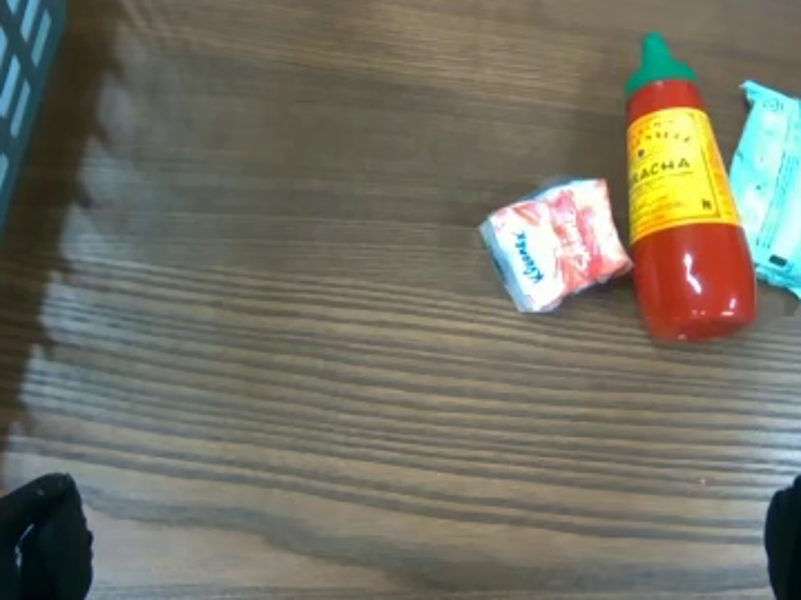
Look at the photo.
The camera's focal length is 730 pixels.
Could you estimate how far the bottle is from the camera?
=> About 14.6 inches.
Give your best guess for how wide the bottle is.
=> About 1.9 inches.
